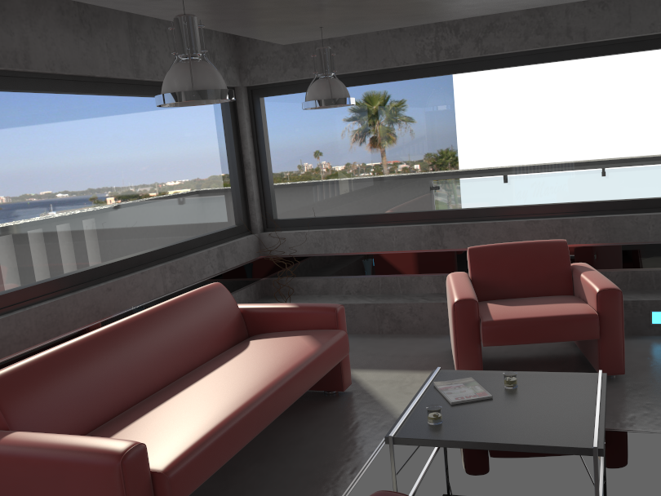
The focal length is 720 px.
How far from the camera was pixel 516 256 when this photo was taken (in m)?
5.73

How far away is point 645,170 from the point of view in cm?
626

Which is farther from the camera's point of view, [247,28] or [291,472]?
[247,28]

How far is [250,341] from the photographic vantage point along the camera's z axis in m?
5.15

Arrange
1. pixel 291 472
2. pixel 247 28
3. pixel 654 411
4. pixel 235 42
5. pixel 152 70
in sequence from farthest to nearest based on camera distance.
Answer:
pixel 235 42
pixel 152 70
pixel 247 28
pixel 654 411
pixel 291 472

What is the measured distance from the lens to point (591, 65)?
6.28 meters

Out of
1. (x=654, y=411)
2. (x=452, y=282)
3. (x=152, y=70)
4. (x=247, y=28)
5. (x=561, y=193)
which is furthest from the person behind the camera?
(x=561, y=193)

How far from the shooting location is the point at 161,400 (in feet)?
13.3

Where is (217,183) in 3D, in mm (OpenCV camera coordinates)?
(-1100, -631, 7126)

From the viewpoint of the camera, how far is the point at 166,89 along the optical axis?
354 cm

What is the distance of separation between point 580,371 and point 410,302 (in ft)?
6.13

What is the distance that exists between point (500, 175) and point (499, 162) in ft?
0.40

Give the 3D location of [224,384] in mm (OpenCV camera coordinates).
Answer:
(-610, 785, 4160)

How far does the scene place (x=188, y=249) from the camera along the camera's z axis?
6.51m

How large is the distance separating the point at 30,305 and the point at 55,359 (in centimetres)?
111

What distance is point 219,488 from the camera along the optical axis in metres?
4.01

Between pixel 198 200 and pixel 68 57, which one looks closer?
pixel 68 57

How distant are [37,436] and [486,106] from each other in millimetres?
4890

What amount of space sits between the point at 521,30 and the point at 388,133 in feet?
5.09

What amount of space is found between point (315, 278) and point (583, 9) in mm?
3519

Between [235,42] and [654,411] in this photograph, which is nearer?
[654,411]

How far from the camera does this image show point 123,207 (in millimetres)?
5797

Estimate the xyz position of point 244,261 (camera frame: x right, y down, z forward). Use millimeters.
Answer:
(-856, 136, 7253)
